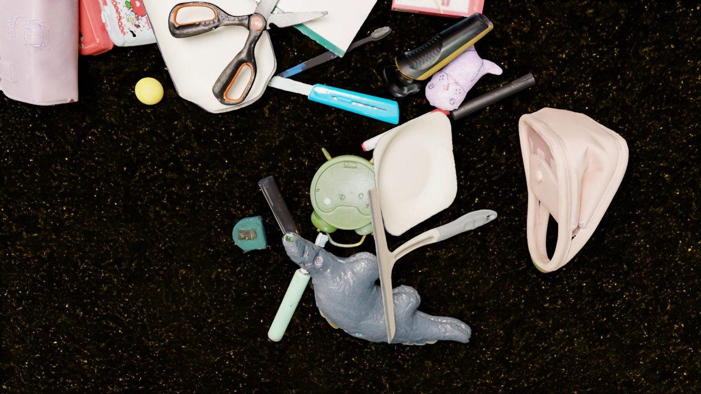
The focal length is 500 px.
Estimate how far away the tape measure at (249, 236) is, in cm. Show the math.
Edge pixels: (246, 217), (251, 250)
Real span ≈ 5.5 cm
Apparent span = √((251 − 246)² + (250 − 217)²) = 33 px
Depth = focal length × real span ÷ apparent span = 500 × 5.5 ÷ 33 = 83.3 cm
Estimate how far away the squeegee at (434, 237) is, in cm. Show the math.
Edge pixels: (494, 211), (388, 342)
Real span ≈ 26.0 cm
Apparent span = √((494 − 388)² + (342 − 211)²) = 169 px
Depth = focal length × real span ÷ apparent span = 500 × 26.0 ÷ 169 = 76.9 cm
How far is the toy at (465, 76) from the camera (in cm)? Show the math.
Edge pixels: (431, 105), (489, 60)
Real span ≈ 10.9 cm
Apparent span = √((489 − 431)² + (105 − 60)²) = 73 px
Depth = focal length × real span ÷ apparent span = 500 × 10.9 ÷ 73 = 74.7 cm
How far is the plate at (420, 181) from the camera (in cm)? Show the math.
Edge pixels: (415, 117), (415, 225)
Real span ≈ 16.4 cm
Apparent span = 225 − 117 = 108 px
Depth = focal length × real span ÷ apparent span = 500 × 16.4 ÷ 108 = 75.9 cm
